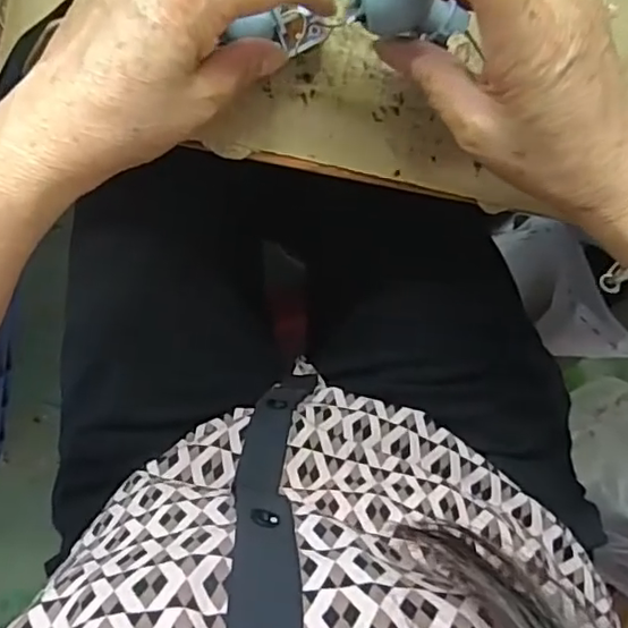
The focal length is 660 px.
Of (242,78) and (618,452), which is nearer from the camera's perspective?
(242,78)

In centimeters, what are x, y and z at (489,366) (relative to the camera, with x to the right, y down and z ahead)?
(10.9, 3.2, 42.2)

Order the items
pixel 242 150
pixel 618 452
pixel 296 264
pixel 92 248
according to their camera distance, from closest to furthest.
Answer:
pixel 242 150 → pixel 92 248 → pixel 296 264 → pixel 618 452

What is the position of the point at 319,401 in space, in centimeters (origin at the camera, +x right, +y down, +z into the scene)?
(0.2, 5.2, 40.0)

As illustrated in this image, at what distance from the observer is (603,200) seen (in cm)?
25.5

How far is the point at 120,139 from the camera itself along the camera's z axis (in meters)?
0.24

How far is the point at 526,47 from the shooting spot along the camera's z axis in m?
0.22

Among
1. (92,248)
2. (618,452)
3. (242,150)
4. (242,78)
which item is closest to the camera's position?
(242,78)

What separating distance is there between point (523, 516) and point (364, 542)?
0.16 meters

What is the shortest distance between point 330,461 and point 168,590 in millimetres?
147

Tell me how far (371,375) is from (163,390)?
13.3 centimetres

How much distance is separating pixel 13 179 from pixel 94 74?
0.05 m

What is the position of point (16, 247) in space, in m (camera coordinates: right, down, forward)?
(-0.114, -0.025, 0.244)

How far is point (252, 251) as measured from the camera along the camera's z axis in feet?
1.42

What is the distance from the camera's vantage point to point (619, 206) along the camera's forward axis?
256 mm

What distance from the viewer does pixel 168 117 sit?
9.77 inches

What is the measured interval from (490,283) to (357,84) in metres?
0.17

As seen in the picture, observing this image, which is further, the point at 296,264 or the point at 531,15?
the point at 296,264

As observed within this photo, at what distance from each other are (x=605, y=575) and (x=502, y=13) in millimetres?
714

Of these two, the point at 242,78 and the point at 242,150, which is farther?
the point at 242,150

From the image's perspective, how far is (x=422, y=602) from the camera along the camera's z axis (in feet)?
0.71

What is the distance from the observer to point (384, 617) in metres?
0.21

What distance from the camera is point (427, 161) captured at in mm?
326
